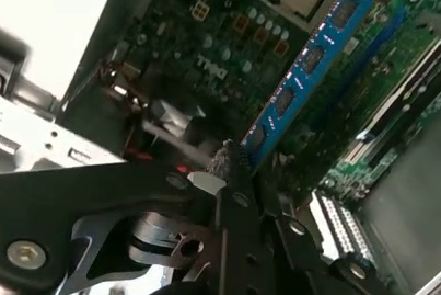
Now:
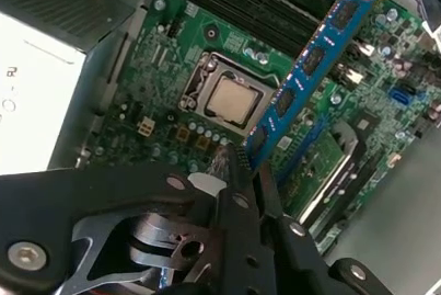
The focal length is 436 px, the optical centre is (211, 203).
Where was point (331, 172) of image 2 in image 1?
[418, 59]
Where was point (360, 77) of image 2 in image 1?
out of view
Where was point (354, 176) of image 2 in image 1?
[422, 88]
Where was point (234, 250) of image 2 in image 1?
on the gripper
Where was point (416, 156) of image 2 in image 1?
out of view
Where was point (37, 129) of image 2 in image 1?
out of view
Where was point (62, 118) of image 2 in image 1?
out of view
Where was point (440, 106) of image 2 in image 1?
out of view
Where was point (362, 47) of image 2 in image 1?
out of view
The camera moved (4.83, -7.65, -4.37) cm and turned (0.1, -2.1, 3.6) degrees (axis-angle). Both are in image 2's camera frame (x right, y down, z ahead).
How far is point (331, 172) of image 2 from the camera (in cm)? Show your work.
In image 1: (418, 59)
Lens distortion: small
Without the rotation = (418, 59) rotated by (-0.1, 2.1, -3.6) degrees = (428, 44)
Shift in y = 44 - 172 = -128 px
Pixels from centre = 44 - 203 = -159 px
Depth = (focal length · move down - pixels from centre · move ahead) / shift = (436 · (-7.65) - (-159) · (-4.37)) / (-128) = (-3335.4 - 694.83) / (-128) = -4030.23 / (-128) = 31.5 cm
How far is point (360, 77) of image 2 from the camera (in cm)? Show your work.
In image 1: out of view, so can't triangulate
Depth by eye ≈ 32.6 cm
